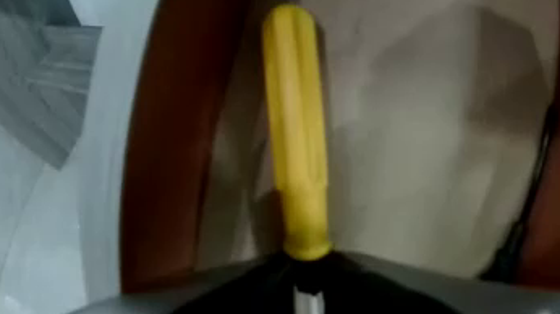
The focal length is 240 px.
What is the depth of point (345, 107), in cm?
10.5
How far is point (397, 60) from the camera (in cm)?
10.3
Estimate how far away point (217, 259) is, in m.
0.11
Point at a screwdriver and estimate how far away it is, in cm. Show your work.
Position in the image: (296, 127)
Endpoints: (270, 138), (324, 133)
Span in the image = √((324 - 270)² + (138 - 133)²) = 54 px
True span ≈ 2.2 cm
Depth = focal length · true span / span in the image = 240 · 2.2 / 54 = 9.8 cm
